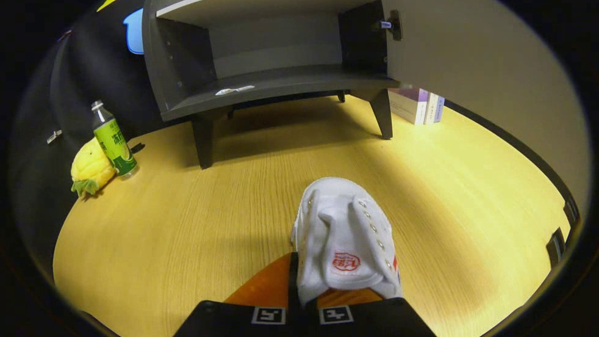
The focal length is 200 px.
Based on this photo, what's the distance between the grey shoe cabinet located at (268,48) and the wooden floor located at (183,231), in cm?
49.9 cm

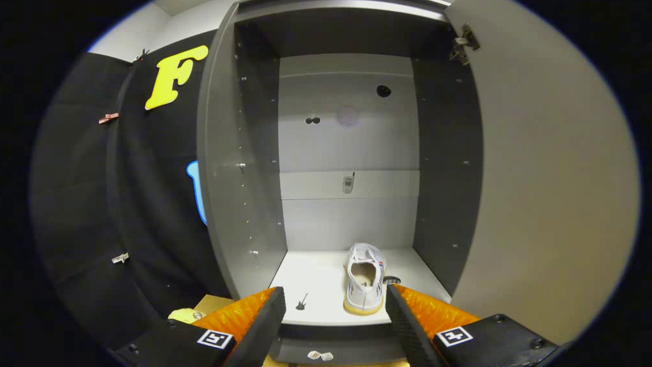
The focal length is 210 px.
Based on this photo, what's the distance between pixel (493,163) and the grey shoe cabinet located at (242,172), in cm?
33.6 cm

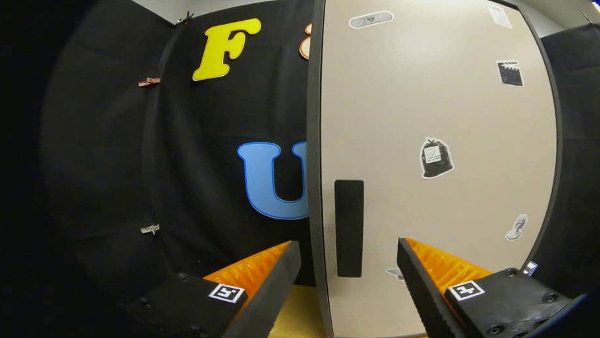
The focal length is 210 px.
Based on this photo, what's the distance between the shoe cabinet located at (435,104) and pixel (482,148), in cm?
8.5 cm

